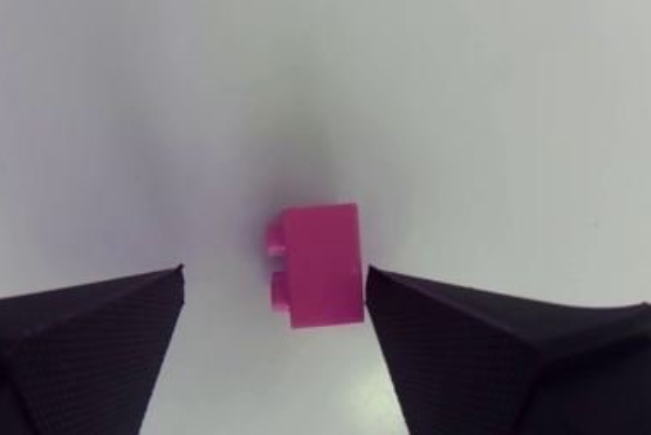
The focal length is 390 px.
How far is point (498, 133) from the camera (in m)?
0.132
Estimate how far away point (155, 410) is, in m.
0.121
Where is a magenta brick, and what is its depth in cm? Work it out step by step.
Position in the image: (316, 265)
Opposite edges: (309, 207), (320, 325)
Size in pixels = sqrt((320 - 309)^2 + (325 - 207)^2) = 119 px
Actual size: about 3.1 cm
Distance from the camera = focal length * actual size / size in pixels = 390 * 3.1 / 119 = 10.2 cm
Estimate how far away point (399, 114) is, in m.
0.132
